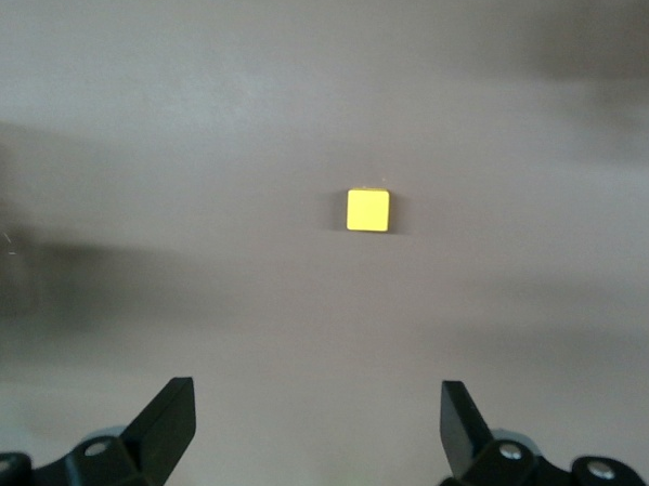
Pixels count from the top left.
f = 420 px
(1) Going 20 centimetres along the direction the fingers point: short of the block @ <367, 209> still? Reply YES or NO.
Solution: YES
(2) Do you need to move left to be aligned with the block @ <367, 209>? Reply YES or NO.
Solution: NO
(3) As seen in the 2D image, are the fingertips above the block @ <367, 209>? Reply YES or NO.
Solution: NO
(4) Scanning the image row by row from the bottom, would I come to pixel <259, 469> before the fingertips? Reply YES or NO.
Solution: YES
